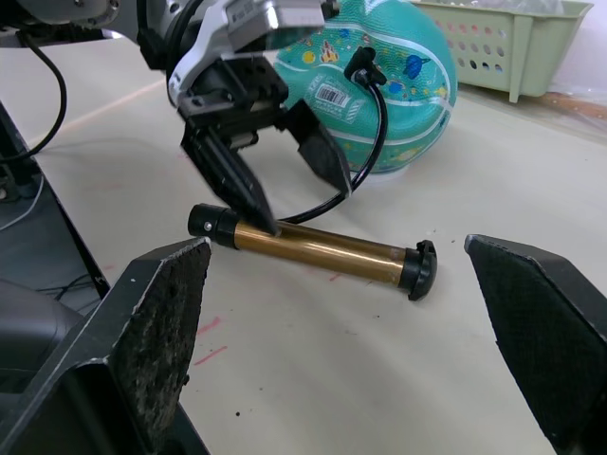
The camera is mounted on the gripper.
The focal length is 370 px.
width of the black fitting @ (418, 275) in scene	2.2 cm
distance from the black fitting @ (418, 275) to the barcode label @ (327, 94)	17.2 cm
deeper of the black fitting @ (418, 275) and the barcode label	the barcode label
object length the black fitting @ (418, 275)	4.4 cm
